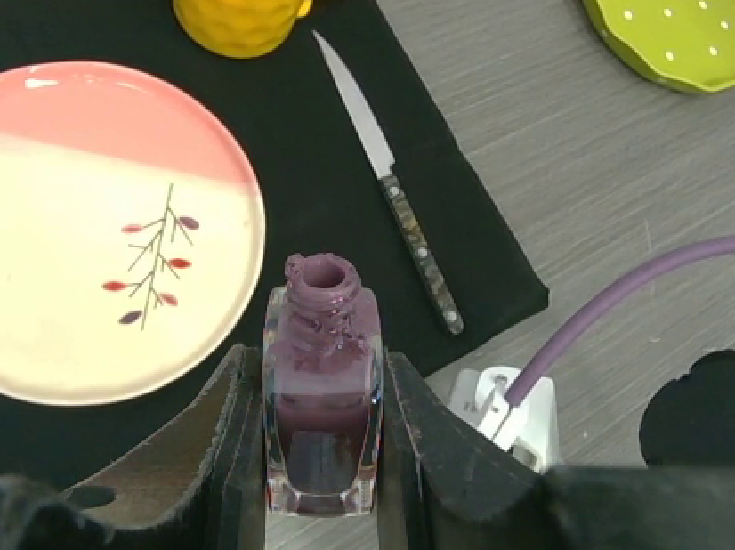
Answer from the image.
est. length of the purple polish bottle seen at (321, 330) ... 4.8 centimeters
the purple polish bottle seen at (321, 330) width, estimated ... 1.9 centimeters
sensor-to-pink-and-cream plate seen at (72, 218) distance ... 40.7 centimeters
